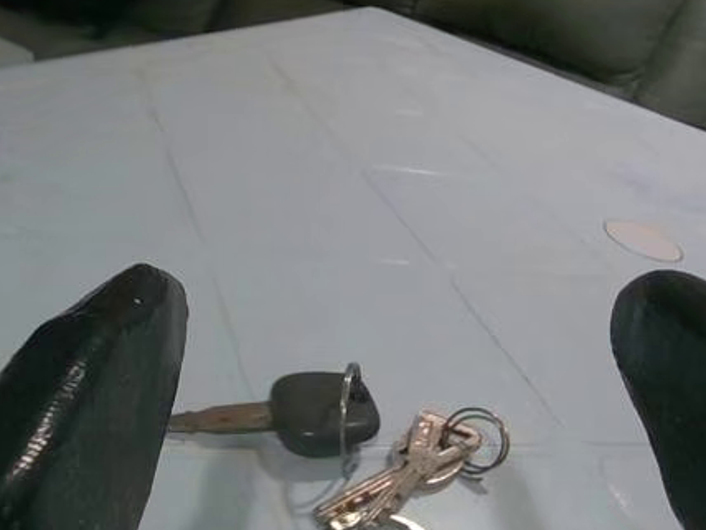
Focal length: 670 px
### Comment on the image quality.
Slightly soft and grainy

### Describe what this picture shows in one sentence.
A key with a black head and a bunch of metal keys on a ring lie on a pale, lined surface between two dark gripper fingers.

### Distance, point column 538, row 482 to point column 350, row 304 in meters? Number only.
0.105

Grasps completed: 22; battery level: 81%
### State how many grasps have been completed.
22 grasps

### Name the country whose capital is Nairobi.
Kenya

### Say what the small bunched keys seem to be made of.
They seem to be made of shiny metal.

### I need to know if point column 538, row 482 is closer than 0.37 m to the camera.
Yes.

